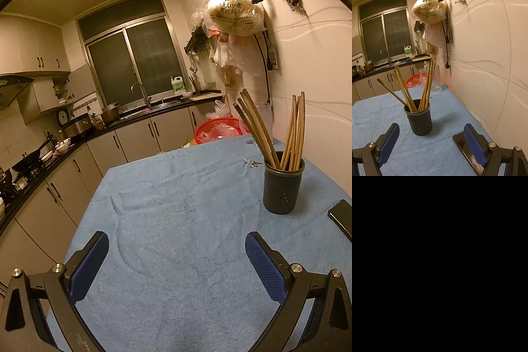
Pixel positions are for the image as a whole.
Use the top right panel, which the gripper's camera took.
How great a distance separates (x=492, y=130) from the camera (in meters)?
0.403

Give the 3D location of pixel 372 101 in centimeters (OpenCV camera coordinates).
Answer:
(-45.4, 8.4, 55.9)

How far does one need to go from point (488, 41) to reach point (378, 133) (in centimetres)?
56.3

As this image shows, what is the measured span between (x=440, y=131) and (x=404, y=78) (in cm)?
139.6

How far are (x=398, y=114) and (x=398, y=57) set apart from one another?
6.079 ft

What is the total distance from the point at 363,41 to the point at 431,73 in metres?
2.310

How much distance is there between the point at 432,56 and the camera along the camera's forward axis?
4.504 ft

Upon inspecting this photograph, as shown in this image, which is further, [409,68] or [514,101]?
[409,68]

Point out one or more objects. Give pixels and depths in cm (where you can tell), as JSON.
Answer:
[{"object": "dark round holder", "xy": [420, 120], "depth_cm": 27.8}, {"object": "clear jug", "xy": [436, 80]}, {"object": "blue cloth", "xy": [380, 112], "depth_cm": 43.9}, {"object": "flat black slab", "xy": [468, 153], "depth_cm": 22.0}]

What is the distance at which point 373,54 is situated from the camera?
1771 mm

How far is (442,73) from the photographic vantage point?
1.102m

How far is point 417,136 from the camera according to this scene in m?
0.303

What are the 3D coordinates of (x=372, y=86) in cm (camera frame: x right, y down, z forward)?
(-114.2, -5.7, 142.6)

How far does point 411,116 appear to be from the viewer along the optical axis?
0.889 feet

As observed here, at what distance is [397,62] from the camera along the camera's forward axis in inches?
66.41

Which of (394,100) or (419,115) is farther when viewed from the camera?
(394,100)

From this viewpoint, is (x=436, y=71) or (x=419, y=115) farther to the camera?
(x=436, y=71)

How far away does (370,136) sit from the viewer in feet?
0.952
